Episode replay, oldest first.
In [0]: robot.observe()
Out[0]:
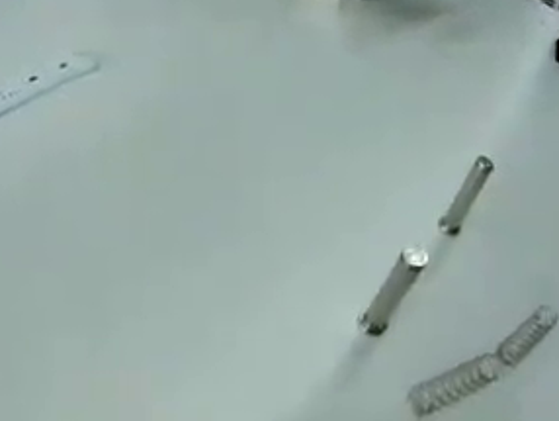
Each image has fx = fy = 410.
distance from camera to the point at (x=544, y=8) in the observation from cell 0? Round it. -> approximately 114 centimetres
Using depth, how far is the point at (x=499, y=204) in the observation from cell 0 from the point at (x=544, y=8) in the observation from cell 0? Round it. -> approximately 138 centimetres
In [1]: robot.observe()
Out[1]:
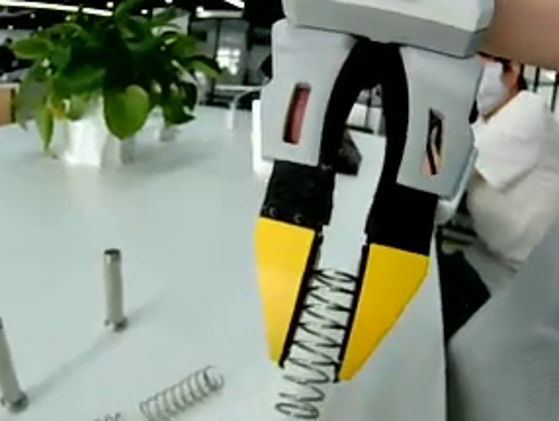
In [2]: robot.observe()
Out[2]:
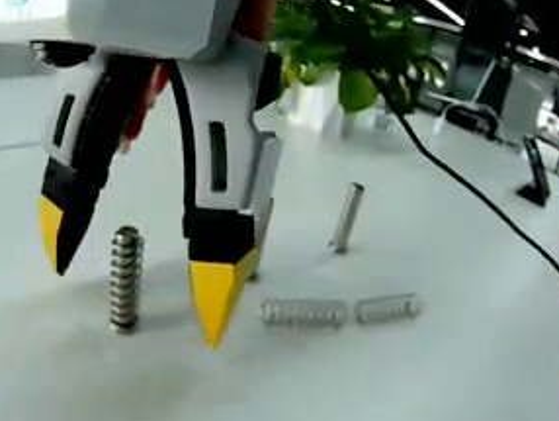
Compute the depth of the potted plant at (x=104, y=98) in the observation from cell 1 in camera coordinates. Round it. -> approximately 58 centimetres
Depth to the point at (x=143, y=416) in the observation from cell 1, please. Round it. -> approximately 19 centimetres
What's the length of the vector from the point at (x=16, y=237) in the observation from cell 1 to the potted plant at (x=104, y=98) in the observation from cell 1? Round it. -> approximately 29 centimetres
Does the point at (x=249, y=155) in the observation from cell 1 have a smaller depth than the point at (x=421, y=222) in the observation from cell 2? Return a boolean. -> false
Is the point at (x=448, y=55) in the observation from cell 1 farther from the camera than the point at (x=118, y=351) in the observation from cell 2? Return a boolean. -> false
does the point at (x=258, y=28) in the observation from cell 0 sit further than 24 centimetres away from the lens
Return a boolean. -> true
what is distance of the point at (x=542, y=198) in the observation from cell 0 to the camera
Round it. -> approximately 31 centimetres
